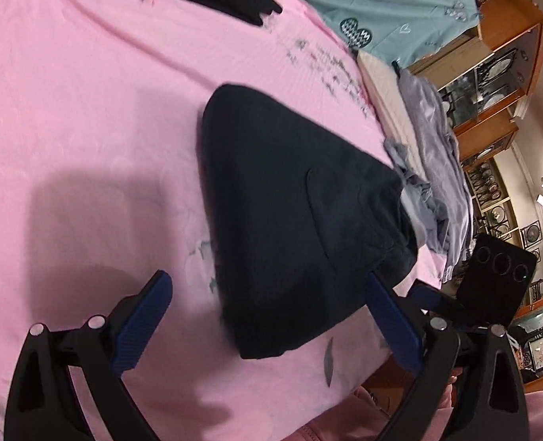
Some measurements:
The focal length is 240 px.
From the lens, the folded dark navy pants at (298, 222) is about 15.7 cm away.
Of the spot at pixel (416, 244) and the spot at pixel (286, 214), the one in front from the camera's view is the spot at pixel (286, 214).
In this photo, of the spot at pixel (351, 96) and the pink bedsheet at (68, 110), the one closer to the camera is the pink bedsheet at (68, 110).
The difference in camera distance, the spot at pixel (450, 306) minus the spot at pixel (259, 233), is 4.7 cm.
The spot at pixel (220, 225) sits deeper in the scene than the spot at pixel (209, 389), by 4.0 cm.
